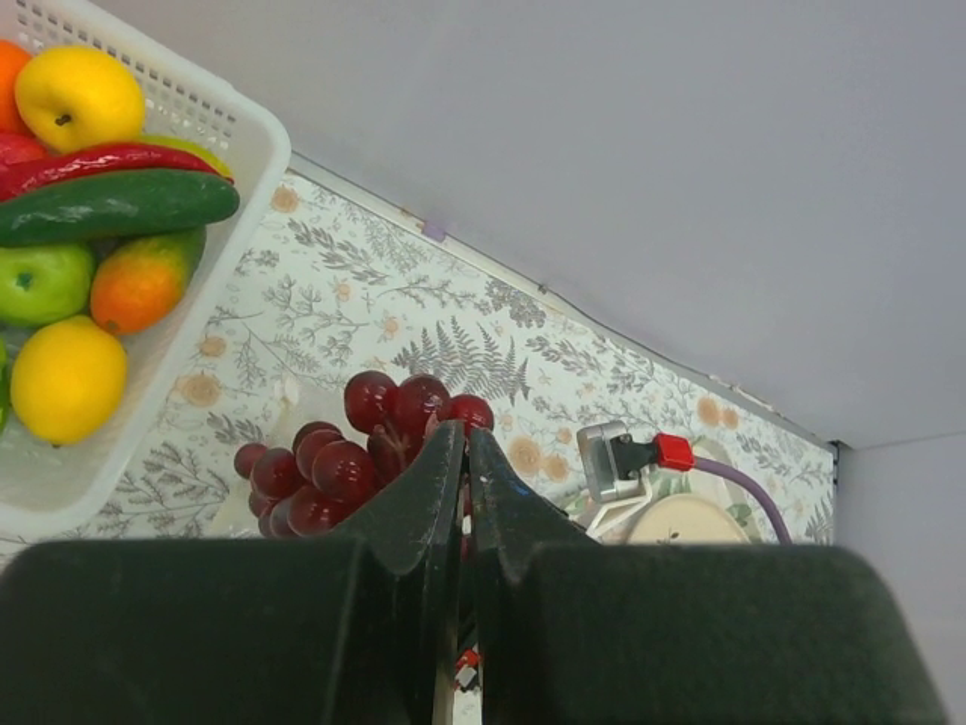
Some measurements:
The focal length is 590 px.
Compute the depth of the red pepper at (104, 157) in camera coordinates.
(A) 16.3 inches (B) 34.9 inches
(A) 16.3 inches
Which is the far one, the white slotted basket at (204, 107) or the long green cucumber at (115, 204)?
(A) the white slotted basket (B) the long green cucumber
(A) the white slotted basket
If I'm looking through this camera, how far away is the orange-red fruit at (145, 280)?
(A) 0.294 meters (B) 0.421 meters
(B) 0.421 meters
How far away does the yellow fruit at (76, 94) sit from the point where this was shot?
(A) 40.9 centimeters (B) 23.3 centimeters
(A) 40.9 centimeters
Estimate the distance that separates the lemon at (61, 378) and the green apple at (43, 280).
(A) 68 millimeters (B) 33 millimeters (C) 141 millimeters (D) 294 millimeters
(A) 68 millimeters
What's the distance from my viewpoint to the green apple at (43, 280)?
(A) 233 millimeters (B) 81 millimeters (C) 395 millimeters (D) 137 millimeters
(C) 395 millimeters
